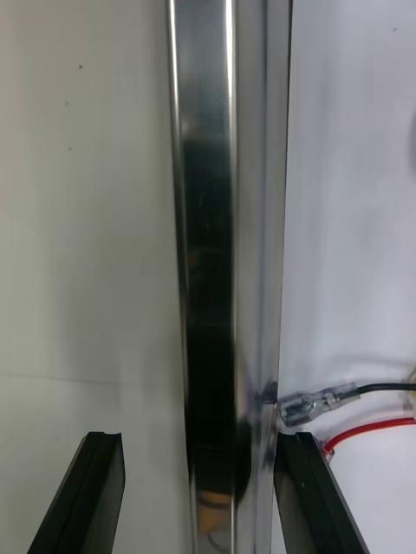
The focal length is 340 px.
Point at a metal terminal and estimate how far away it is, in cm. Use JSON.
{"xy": [317, 402], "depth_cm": 10.1}
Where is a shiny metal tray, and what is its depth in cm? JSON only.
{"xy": [209, 215], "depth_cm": 6.0}
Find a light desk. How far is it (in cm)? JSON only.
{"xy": [86, 215], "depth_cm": 9.4}
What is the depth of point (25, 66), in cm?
8.4
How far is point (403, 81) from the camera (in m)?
0.074
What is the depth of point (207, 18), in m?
0.051
